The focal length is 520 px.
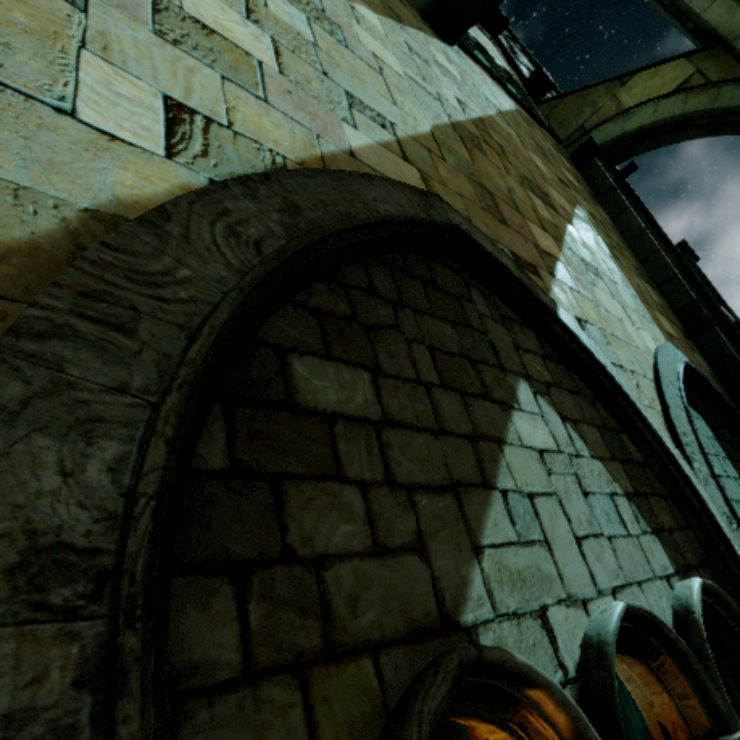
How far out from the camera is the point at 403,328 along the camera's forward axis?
2286 millimetres

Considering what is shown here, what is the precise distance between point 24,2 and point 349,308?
142 centimetres

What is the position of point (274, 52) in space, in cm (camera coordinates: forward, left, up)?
(292, 51, 176)

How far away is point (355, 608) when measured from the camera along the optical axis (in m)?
1.35

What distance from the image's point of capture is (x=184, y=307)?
1.39m

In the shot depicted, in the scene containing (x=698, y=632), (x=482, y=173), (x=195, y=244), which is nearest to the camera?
(x=195, y=244)

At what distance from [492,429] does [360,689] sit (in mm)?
1286

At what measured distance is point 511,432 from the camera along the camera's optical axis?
239 cm

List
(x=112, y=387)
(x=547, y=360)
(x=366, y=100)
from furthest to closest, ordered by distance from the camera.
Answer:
(x=366, y=100) > (x=547, y=360) > (x=112, y=387)

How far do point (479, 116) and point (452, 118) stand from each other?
119 centimetres

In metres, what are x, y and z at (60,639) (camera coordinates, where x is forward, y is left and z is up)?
(0.86, 0.47, -0.42)

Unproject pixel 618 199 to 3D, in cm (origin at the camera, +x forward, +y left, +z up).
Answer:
(871, -444, 304)

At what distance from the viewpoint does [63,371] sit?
43.8 inches

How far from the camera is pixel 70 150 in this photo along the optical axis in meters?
1.56

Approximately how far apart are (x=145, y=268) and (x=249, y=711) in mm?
1054

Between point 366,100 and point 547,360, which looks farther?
point 366,100

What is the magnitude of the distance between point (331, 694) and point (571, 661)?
1.03 metres

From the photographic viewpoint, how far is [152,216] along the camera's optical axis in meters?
1.52

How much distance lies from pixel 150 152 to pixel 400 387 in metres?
1.17

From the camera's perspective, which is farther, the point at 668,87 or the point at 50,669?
the point at 668,87

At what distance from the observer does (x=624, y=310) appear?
5.32m

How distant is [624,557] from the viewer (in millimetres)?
2419

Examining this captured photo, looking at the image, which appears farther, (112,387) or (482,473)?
(482,473)
